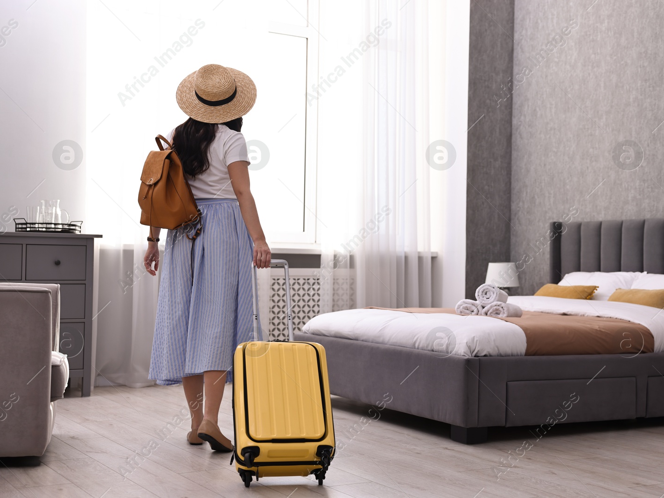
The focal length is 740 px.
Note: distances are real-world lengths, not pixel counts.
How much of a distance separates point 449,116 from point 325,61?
111 centimetres

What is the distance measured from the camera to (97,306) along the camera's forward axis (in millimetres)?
4576

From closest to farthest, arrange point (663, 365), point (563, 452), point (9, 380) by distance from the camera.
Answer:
point (9, 380) → point (563, 452) → point (663, 365)

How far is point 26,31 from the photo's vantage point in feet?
14.8

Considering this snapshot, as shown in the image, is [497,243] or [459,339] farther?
[497,243]

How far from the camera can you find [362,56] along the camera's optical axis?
17.5 ft

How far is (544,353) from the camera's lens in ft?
10.5

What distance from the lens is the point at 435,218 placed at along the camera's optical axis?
5765 mm

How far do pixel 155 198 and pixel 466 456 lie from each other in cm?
149

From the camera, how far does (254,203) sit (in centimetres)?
256

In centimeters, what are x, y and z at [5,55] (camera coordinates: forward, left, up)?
(448, 196, 116)

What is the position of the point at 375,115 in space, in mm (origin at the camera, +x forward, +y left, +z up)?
(5373, -320, 977)

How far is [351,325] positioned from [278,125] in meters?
2.07

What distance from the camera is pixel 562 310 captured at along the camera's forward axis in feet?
12.6

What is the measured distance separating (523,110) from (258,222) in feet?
11.9

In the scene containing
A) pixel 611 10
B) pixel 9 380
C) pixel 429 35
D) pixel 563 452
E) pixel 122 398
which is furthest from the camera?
pixel 429 35

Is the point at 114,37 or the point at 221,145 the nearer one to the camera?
the point at 221,145

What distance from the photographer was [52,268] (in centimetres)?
409

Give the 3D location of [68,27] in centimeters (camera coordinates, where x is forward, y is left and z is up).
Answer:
(460, 163, 137)

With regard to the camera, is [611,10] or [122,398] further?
[611,10]

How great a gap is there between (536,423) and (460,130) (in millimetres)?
2994

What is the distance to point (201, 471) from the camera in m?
2.42

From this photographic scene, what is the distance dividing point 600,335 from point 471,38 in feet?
9.86
